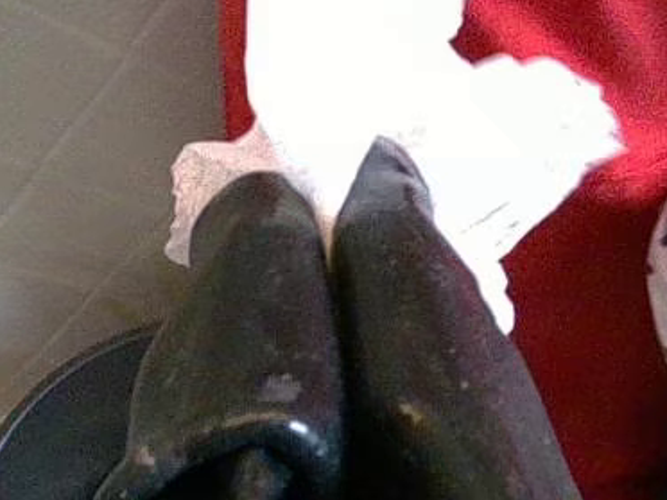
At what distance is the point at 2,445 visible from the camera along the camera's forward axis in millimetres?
454

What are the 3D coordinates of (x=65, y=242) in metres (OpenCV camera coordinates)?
(-0.203, -0.005, 0.533)

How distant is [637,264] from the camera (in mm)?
395

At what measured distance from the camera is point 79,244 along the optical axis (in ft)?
1.77

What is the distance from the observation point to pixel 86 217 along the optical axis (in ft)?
1.70

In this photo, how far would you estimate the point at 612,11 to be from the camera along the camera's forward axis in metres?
0.24

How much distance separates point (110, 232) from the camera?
0.54m

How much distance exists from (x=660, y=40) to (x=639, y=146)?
73 millimetres

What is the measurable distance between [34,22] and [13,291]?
260 millimetres

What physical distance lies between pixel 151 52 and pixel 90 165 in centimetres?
10.0

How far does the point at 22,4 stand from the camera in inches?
14.55

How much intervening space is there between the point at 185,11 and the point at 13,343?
0.38 meters

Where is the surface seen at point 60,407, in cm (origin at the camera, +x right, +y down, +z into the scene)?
(-19.1, 11.0, 48.3)

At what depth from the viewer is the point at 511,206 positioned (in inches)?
5.26
